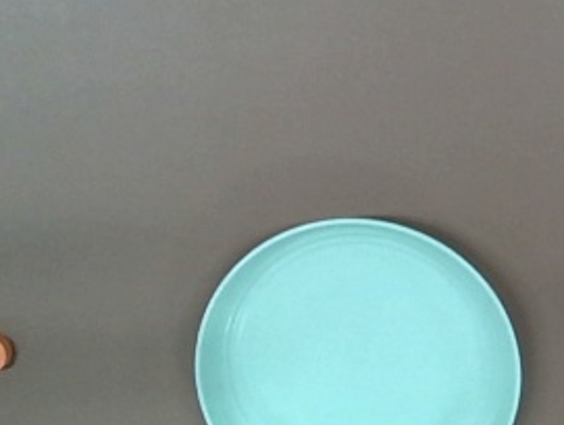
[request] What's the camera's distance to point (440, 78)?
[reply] About 0.463 meters
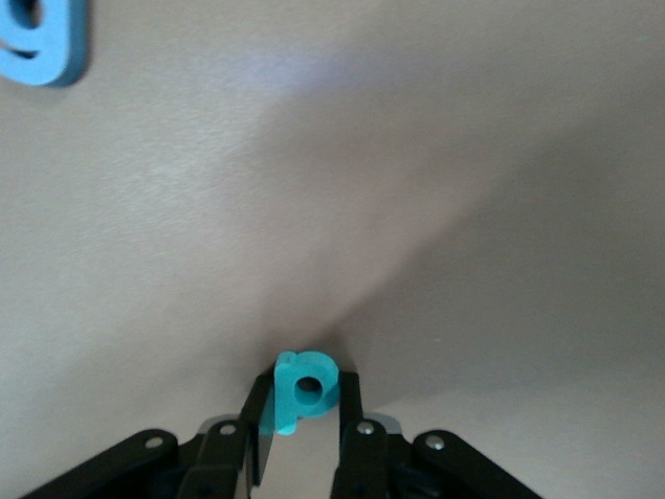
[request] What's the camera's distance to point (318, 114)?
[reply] About 0.131 meters
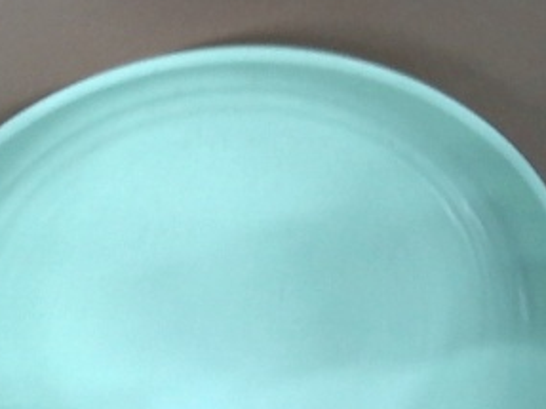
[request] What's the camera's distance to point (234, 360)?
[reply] About 0.223 meters
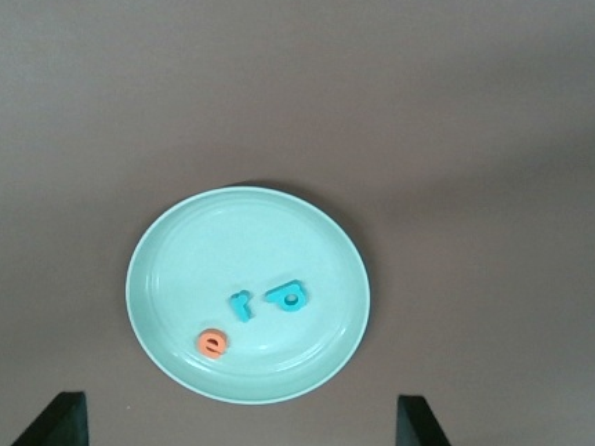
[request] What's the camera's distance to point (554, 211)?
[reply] About 0.429 meters
